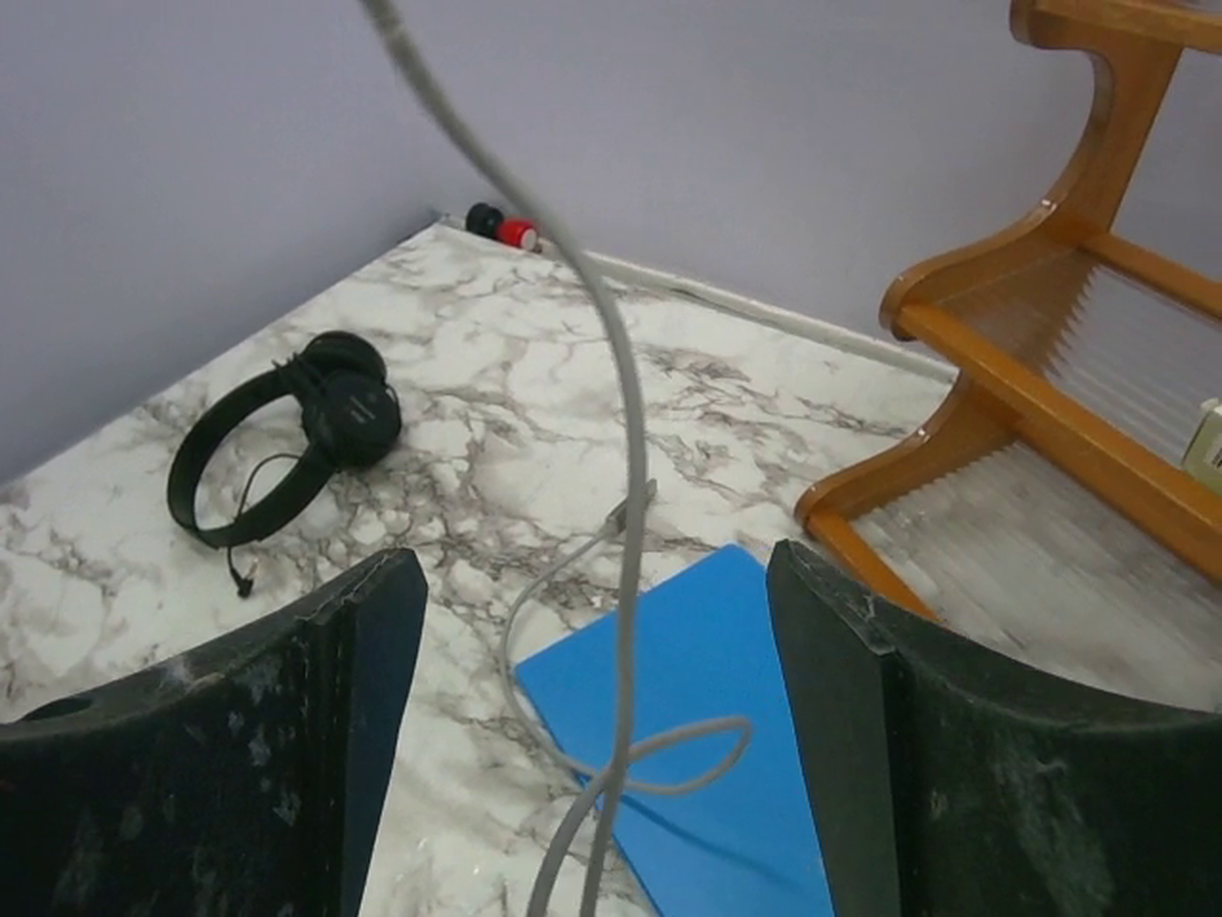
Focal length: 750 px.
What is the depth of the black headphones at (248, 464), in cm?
53.1
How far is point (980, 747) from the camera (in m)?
0.06
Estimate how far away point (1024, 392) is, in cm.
32.5
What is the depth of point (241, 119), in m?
0.68
